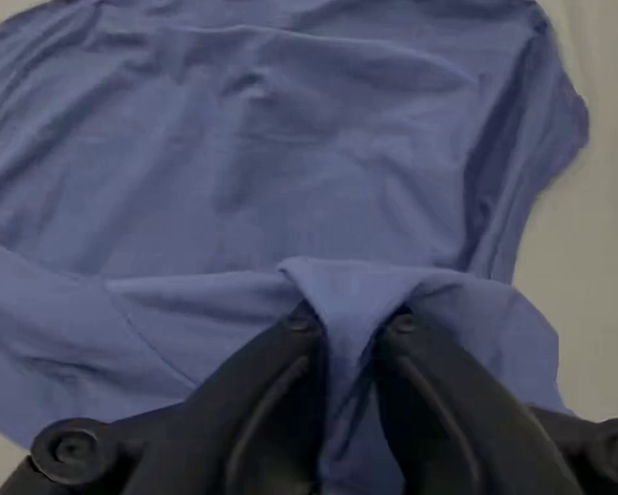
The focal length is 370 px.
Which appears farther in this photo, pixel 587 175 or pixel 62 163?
pixel 62 163

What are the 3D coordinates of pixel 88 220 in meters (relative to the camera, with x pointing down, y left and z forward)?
(-0.010, 0.154, 0.233)

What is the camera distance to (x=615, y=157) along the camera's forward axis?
15.1 cm

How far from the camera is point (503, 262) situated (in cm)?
16.0

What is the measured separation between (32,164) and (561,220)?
0.348 metres

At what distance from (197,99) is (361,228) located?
0.140 m

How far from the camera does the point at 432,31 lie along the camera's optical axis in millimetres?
196

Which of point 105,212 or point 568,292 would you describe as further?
point 105,212

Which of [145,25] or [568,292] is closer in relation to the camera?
[568,292]

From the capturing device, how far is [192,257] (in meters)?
0.214

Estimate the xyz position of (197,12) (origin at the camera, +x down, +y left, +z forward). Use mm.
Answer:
(-169, 89, 230)

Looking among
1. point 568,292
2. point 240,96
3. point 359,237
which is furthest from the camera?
point 240,96

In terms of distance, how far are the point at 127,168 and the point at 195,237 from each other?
0.244 ft

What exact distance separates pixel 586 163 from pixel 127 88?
1.024 feet

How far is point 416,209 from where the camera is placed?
0.587 ft

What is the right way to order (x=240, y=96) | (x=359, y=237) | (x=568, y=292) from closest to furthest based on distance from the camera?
(x=568, y=292) < (x=359, y=237) < (x=240, y=96)

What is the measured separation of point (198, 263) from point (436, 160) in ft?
0.472

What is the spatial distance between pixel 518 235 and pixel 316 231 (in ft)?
0.342

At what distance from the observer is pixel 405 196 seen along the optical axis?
18.6 centimetres

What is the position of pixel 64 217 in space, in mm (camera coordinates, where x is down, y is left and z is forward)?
(-11, 181, 240)

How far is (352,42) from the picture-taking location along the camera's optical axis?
0.671ft

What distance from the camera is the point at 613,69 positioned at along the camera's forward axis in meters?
0.157

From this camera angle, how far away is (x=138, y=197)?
0.227 meters
